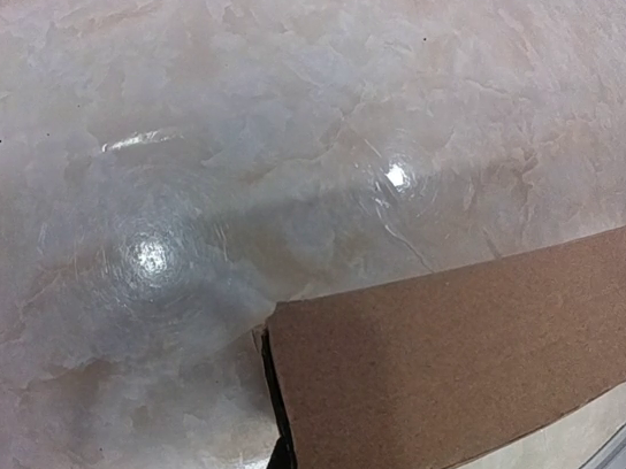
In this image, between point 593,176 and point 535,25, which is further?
point 535,25

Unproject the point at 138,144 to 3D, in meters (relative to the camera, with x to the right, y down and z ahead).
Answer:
(-0.087, -0.046, 0.188)

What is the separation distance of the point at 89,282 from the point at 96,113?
3.48 inches

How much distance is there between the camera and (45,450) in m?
0.147

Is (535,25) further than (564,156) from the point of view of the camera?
Yes

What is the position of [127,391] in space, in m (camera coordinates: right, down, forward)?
(-0.085, 0.072, 0.164)

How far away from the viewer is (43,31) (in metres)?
0.187

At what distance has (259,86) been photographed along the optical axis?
0.685 feet

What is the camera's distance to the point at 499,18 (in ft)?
0.888

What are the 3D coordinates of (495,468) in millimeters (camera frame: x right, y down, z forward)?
(110, 137, 196)

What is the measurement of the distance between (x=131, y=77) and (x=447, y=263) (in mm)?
199

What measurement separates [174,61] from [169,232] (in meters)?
0.097

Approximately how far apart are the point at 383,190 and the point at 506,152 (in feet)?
0.319

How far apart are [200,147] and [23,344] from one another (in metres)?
0.133

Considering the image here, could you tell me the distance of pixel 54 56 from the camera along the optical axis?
0.609ft

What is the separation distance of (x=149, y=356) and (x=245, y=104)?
136mm

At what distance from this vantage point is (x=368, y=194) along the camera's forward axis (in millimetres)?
210

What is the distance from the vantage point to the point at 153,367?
0.169 metres

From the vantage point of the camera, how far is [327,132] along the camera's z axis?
0.696ft

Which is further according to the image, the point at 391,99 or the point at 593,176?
the point at 593,176

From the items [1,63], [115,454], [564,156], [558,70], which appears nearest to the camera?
[115,454]

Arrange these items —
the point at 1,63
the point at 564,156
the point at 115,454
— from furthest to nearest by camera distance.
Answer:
the point at 564,156 → the point at 1,63 → the point at 115,454

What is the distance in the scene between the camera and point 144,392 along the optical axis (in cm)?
16.6
